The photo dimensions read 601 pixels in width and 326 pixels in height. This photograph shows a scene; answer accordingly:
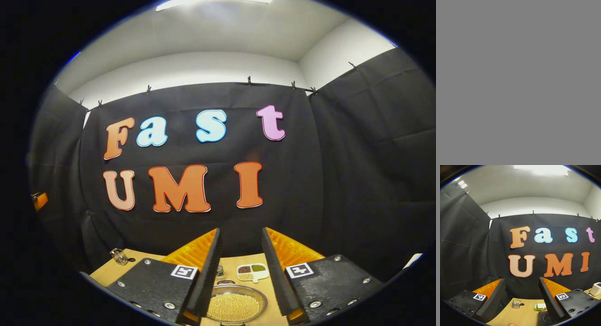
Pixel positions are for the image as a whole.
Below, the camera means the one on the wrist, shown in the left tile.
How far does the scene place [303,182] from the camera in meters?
0.812

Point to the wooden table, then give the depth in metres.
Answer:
(137,256), 0.639 metres

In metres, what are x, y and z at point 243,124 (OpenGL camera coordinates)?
(0.153, 0.277, -0.859)

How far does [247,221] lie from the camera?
79.5 cm

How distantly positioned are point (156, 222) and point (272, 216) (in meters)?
0.721

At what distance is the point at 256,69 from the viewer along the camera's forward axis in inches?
58.34

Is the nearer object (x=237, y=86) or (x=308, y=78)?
(x=237, y=86)

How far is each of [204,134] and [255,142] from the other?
30.8 cm

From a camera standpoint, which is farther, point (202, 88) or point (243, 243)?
point (202, 88)

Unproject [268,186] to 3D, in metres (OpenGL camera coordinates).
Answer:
(0.302, -0.160, -0.824)

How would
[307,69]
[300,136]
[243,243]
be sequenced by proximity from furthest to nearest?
1. [307,69]
2. [300,136]
3. [243,243]

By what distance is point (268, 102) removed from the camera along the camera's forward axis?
0.895m

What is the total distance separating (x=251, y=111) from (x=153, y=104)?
2.252 feet

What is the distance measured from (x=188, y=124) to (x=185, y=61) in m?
1.413

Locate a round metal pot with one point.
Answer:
[233, 306]

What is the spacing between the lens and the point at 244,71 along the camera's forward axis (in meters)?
1.470

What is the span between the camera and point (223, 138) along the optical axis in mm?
843

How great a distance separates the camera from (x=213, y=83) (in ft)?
2.972

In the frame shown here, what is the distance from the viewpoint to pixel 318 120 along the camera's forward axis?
85.9 cm
